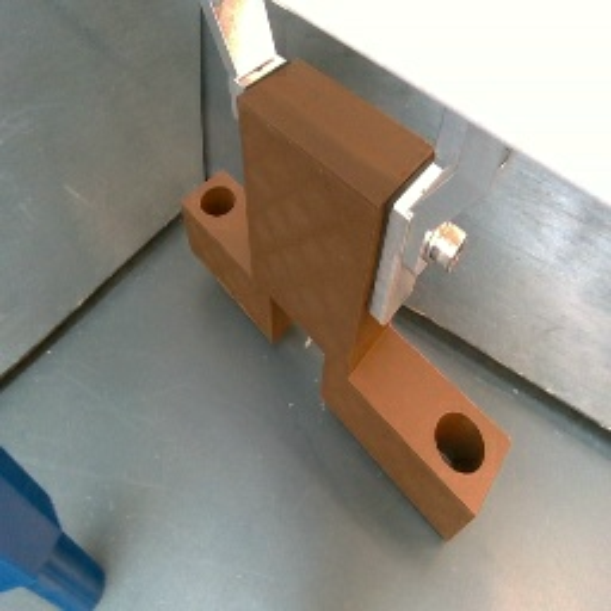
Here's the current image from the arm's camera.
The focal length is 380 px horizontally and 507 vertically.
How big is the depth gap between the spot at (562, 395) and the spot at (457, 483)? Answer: Approx. 3.6 centimeters.
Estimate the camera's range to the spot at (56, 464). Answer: Approx. 17.7 centimeters.
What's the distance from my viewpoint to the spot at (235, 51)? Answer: Approx. 13.8 centimeters.
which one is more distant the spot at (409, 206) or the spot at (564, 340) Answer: The spot at (564, 340).
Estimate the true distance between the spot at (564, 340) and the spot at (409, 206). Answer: Approx. 12.8 centimeters.
